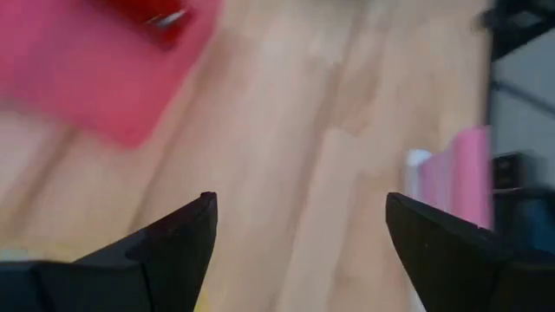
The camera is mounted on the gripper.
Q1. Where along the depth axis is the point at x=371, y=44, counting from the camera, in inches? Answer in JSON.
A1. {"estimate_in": 13.3}

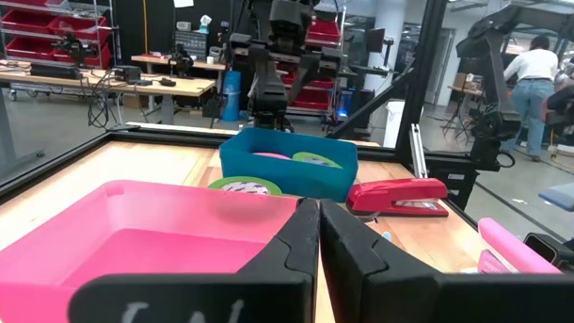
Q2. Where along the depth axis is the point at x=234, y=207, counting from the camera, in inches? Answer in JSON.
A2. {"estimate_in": 15.6}

